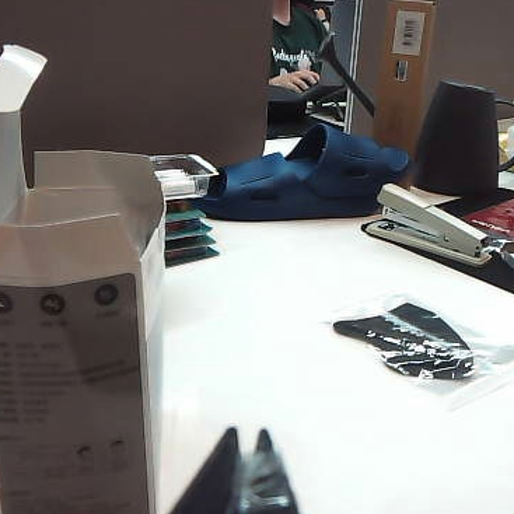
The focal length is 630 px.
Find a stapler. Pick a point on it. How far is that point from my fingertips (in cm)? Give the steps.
Where the fingertips would meet: pixel (245, 452), depth ≈ 9.5 cm
Stapler: pixel (412, 223), depth ≈ 80.3 cm
Ahead = object depth - fingertip depth = 80.3 - 9.5 = 70.8 cm
Right of the fingertips ≈ 14.2 cm
Down from the fingertips ≈ -0.6 cm
Straight-line distance = √(ahead² + right² + down²) = √(70.8² + 14.2² + (-0.6)²) = 72.2 cm
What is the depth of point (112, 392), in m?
0.32
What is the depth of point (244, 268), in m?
0.70
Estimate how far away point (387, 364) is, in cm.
53.8
